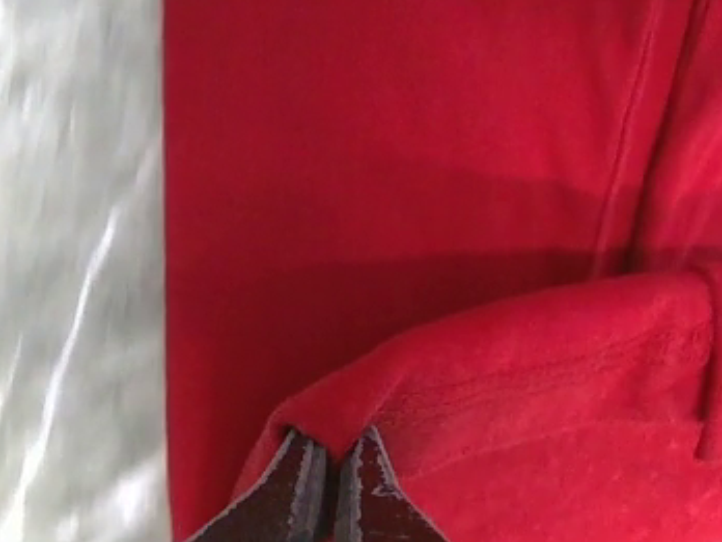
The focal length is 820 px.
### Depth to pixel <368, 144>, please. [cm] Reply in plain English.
The distance from the camera to pixel <368, 144> is 20.4 cm.

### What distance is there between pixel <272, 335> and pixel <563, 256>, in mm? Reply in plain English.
Measured point to point, pixel <272, 335> and pixel <563, 256> are 88 mm apart.

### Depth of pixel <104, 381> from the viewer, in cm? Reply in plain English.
Pixel <104, 381> lies at roughly 19.7 cm from the camera.

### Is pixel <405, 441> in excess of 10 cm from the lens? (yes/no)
Yes

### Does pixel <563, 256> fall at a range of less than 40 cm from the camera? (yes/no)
Yes

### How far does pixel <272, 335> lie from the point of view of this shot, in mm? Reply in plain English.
The depth of pixel <272, 335> is 207 mm.

